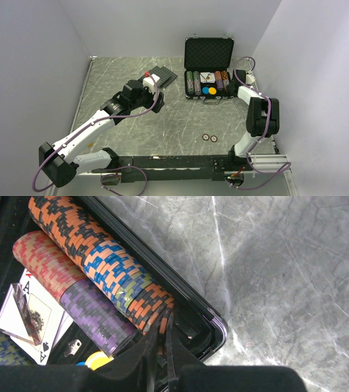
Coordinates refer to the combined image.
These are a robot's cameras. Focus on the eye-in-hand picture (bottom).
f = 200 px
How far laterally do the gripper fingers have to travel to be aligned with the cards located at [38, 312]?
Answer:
Around 13.7 cm left.
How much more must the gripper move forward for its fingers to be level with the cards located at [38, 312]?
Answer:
I'd say 5.3 cm.
